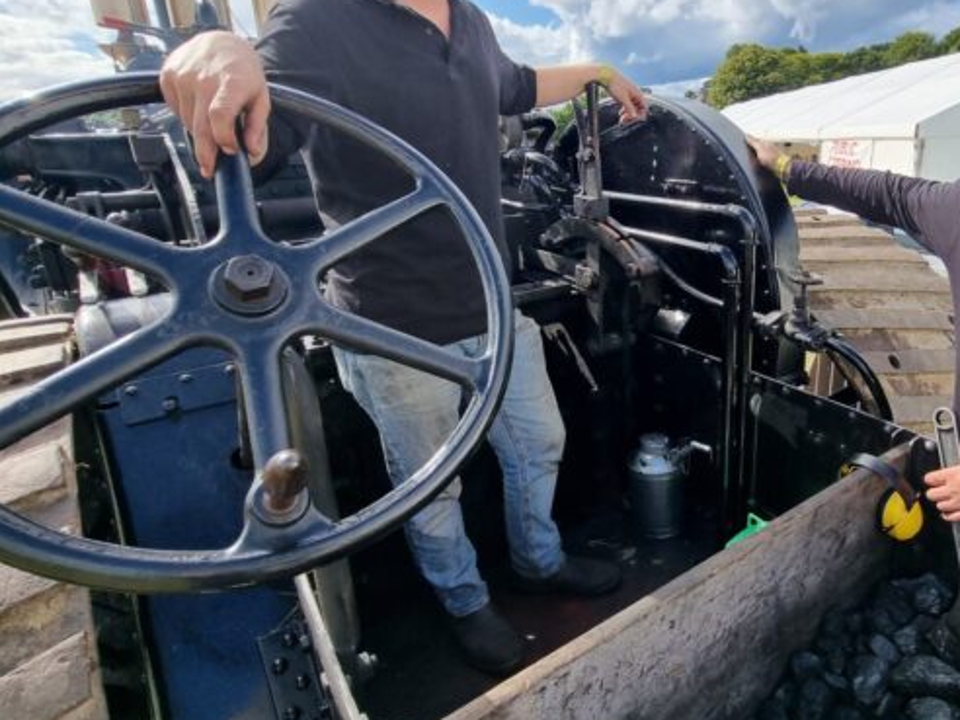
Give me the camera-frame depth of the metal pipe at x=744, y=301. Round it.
166 cm.

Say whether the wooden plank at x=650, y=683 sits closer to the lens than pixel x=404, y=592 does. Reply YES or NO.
YES.

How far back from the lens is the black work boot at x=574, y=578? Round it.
168 cm.

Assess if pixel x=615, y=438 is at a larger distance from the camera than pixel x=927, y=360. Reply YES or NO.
NO.

